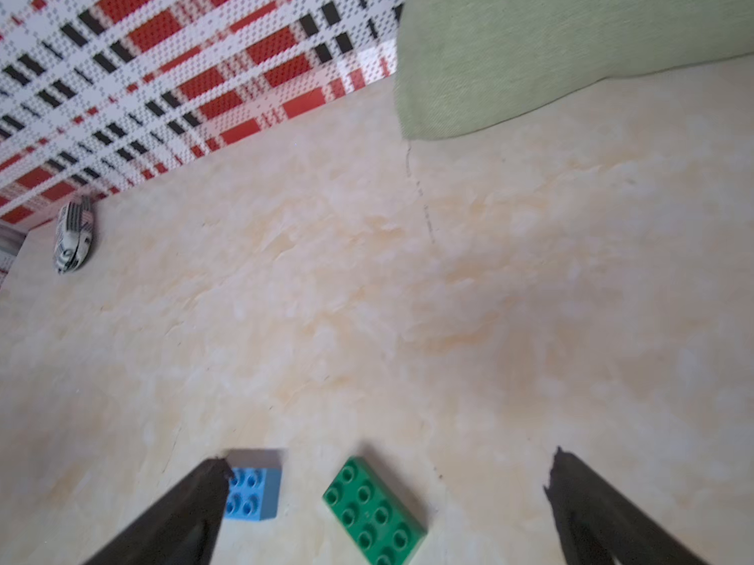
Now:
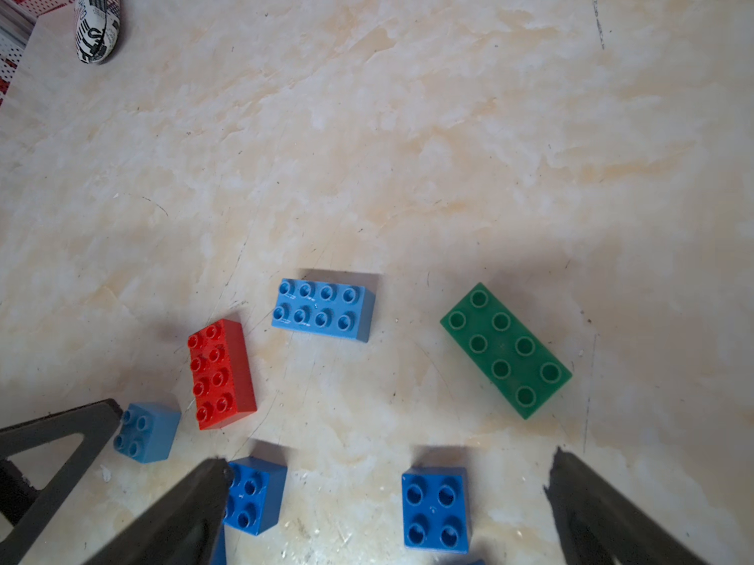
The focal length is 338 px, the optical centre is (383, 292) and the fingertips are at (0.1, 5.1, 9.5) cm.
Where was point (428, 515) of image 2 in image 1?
out of view
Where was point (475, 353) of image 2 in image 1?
[347, 526]
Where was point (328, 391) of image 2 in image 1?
out of view
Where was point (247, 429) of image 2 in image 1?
out of view
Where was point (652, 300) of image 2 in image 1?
[483, 452]
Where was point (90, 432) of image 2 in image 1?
out of view
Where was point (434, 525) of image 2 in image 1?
out of view
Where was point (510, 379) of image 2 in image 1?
[371, 549]
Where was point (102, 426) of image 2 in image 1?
out of view
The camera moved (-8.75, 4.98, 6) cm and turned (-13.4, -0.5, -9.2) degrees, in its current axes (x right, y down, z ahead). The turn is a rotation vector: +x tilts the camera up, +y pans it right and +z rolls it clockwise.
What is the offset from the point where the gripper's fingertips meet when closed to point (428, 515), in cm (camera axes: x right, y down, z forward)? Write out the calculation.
Same point in image 1: out of view, so can't triangulate
Estimated depth ≈ 16.6 cm
Right of the camera ≈ 2.2 cm
Down from the camera ≈ 10.2 cm
From the fingertips = (right, down, depth) - fingertips = (2.2, 10.2, 16.6) - (0.1, 5.1, 9.5) = (2.1, 5.1, 7.1) cm
Would the fingertips close on that exact spot? no
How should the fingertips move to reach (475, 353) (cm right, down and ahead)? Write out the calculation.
Same point in image 1: (347, 526)
Lens distortion: small
Without the rotation = (347, 526) rotated by (13.4, 0.5, 9.2) degrees = (327, 417)
Parallax in x = 327 - 475 = -148 px
Pixels from centre = 327 - 383 = -56 px
Depth = (focal length × move right - pixels from centre × move ahead) / parallax = (338 × (-8.75) - (-56) × 6) / (-148) = (-2957.5 - (-336)) / (-148) = -2621.5 / (-148) = 17.7 cm
Right of the camera ≈ 4.8 cm
Down from the camera ≈ 3.0 cm
From the fingertips = (right, down, depth) - fingertips = (4.8, 3.0, 17.7) - (0.1, 5.1, 9.5) = (4.7, -2.1, 8.2) cm
Would the fingertips close on that exact spot? no
